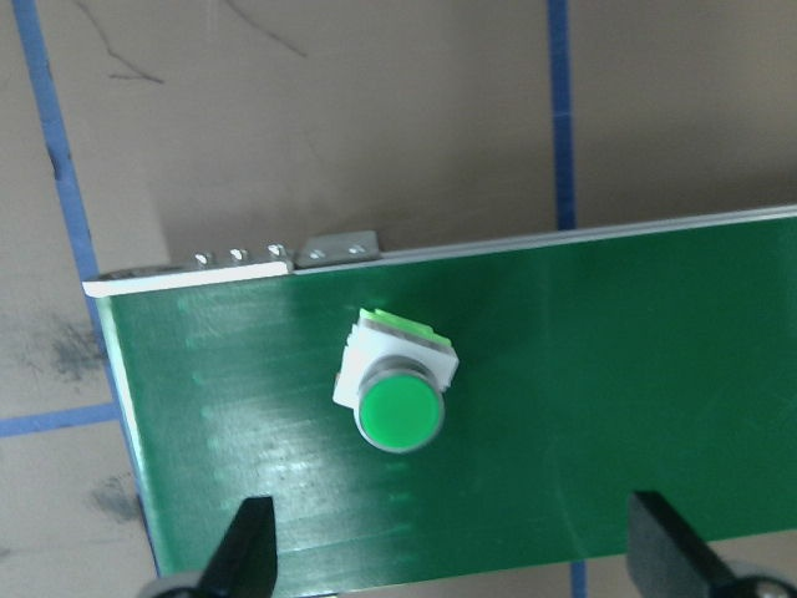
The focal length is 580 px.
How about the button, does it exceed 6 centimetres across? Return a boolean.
false
